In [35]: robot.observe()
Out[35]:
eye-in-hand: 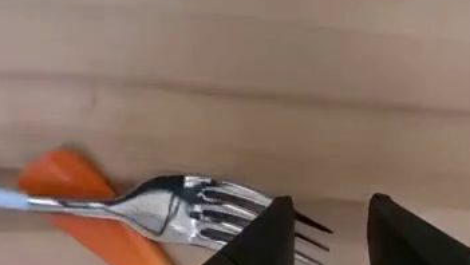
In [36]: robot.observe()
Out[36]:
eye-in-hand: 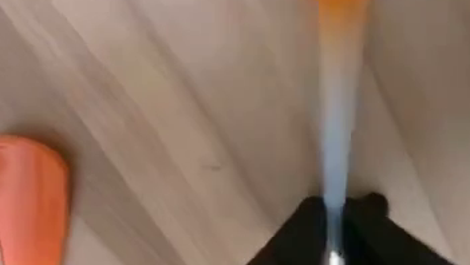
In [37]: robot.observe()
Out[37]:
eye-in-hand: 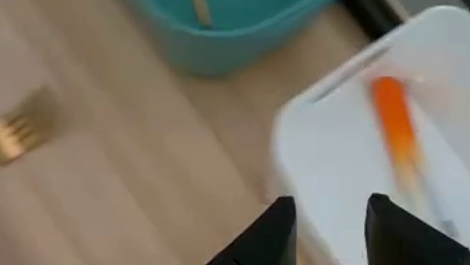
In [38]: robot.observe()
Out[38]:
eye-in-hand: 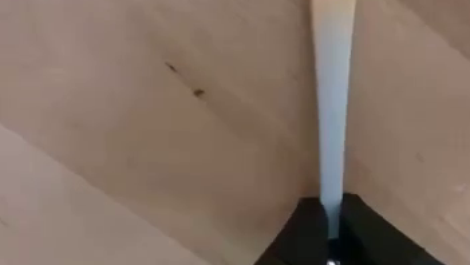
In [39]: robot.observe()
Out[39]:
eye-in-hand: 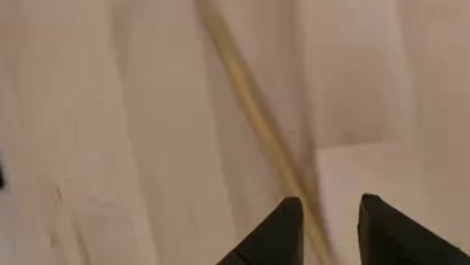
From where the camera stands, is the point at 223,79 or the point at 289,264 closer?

the point at 289,264

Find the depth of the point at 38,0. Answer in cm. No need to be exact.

Roughly 23 centimetres from the viewpoint.

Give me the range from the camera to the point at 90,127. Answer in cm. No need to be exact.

The point at 90,127 sits about 23 centimetres away.

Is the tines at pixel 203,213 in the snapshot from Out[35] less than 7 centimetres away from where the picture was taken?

No.

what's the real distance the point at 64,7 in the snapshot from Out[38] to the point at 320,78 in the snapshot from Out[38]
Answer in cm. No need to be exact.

Around 5 centimetres, point to point.

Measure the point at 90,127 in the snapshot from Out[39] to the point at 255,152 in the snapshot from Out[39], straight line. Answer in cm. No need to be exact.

I'd say 9 centimetres.

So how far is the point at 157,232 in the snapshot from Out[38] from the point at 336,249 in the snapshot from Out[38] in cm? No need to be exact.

My estimate is 4 centimetres.

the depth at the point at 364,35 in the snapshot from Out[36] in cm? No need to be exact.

Around 8 centimetres.

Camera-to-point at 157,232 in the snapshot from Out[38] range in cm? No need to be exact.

Around 10 centimetres.

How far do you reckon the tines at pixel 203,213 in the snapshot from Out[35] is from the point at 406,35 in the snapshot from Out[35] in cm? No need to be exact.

~7 centimetres

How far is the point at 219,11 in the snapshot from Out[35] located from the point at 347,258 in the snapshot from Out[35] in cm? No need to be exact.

My estimate is 8 centimetres.

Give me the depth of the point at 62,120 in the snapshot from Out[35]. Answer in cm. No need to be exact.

Looks like 12 centimetres.

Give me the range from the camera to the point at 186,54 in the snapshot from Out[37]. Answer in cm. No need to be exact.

Somewhere near 23 centimetres.

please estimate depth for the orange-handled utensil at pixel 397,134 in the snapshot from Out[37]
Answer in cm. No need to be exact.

Maybe 27 centimetres.

